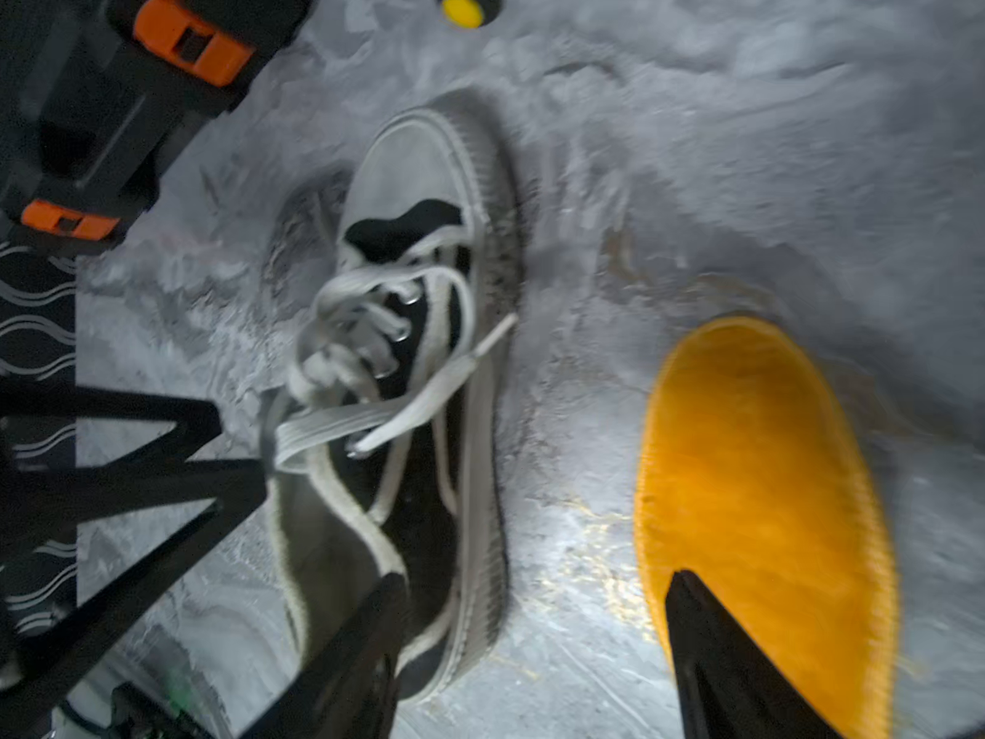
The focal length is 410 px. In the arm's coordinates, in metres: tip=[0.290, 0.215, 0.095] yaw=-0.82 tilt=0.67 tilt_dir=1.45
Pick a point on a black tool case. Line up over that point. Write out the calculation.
Black tool case: at (113, 65)
Spot straight below the gripper: (633, 502)
Error right in the image ≈ -0.306 m
Error up in the image ≈ 0.222 m
Image right, in the arm's axes = (cos(yaw), sin(yaw)) = (cos(-0.82), sin(-0.82)) = (0.682, -0.731)
Image up, in the arm's axes = (-sin(yaw), cos(yaw)) = (0.731, 0.682)
Move = error right × image right + error up × image up = -0.306 × (0.682, -0.731) + 0.222 × (0.731, 0.682) = (-0.046, 0.375) m
New position = tip + move = (0.290, 0.215) + (-0.046, 0.375) = (0.244, 0.590) m
Length of the move = √((-0.046)² + 0.375²) = 0.378 m
Already lined up (within 0.02 m)? 0.378 ≥ 0.02, so no
